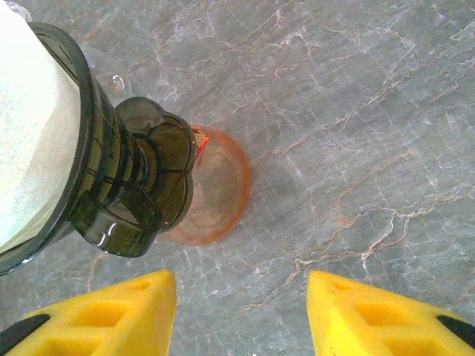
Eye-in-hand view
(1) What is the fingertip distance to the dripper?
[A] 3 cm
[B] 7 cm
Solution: B
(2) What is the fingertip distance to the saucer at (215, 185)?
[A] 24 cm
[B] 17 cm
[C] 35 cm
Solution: B
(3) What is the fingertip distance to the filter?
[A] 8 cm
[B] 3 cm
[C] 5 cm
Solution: A
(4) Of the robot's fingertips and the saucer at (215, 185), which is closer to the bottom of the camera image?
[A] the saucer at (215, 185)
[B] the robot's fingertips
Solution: B
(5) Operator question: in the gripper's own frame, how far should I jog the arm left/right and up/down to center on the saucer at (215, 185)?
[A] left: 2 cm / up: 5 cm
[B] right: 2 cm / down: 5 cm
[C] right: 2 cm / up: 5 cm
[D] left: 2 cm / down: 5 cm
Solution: D
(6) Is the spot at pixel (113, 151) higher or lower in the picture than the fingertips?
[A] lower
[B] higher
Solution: B
